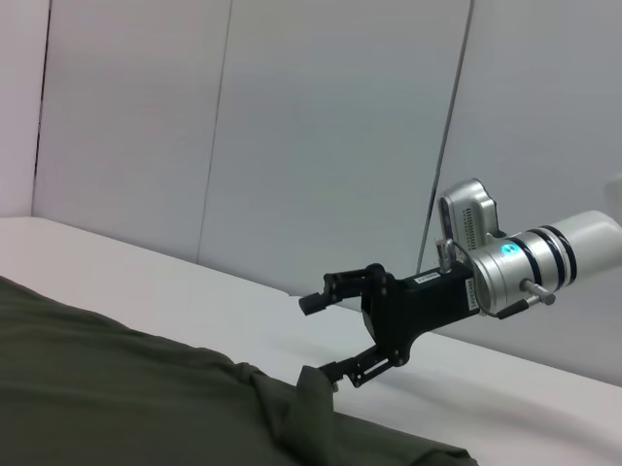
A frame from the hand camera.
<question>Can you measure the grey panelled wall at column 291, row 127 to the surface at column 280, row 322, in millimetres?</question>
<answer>315</answer>
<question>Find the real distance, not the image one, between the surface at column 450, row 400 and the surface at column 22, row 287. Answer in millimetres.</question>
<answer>522</answer>
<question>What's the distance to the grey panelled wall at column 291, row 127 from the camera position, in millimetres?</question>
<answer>918</answer>
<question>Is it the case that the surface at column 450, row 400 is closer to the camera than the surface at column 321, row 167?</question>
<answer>Yes.</answer>
